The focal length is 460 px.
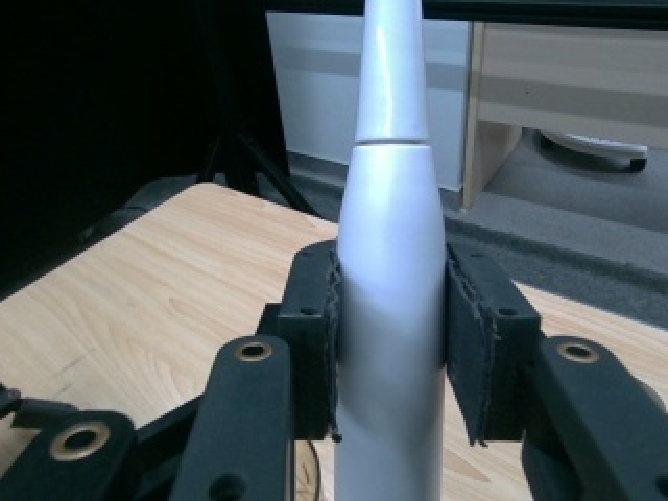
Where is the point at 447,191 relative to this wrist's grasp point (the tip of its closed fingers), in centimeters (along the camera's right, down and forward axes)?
(37.1, -20.6, 140.3)

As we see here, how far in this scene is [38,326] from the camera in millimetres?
443

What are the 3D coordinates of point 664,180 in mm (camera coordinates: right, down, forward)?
(1160, -245, 1538)

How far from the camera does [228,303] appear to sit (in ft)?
1.440

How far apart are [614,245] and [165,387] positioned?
1353mm

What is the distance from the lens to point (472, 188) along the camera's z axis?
150.1cm

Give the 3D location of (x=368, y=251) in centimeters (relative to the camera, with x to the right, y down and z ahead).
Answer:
(0.7, 0.0, 9.0)

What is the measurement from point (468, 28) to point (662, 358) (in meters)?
1.096

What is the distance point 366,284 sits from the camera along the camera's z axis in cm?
9.1

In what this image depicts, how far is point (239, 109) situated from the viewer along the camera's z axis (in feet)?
4.803

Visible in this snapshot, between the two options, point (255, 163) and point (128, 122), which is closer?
point (128, 122)

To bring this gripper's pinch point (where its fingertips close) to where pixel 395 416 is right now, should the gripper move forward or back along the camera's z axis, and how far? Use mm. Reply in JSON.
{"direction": "back", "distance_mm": 18}

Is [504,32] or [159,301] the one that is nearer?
[159,301]

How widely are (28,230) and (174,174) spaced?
0.465m

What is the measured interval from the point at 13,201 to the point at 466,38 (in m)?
1.268

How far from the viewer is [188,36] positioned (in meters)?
1.317

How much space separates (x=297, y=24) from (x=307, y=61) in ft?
0.389

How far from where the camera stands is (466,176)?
1456 millimetres

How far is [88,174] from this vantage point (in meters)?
1.319

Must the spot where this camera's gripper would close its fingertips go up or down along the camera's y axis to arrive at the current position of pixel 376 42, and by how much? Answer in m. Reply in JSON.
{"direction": "up", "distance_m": 0.049}

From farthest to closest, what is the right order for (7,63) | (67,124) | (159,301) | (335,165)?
(335,165), (67,124), (7,63), (159,301)

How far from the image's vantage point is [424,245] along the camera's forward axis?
0.297 ft

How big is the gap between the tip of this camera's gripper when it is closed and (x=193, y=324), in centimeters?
34.7

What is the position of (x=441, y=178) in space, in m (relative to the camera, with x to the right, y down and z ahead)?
(0.360, -0.240, 1.504)

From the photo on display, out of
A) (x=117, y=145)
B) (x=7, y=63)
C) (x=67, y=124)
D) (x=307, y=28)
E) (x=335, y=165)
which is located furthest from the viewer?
(x=335, y=165)

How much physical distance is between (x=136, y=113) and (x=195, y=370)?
3.998 ft

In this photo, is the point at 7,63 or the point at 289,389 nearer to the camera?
the point at 289,389
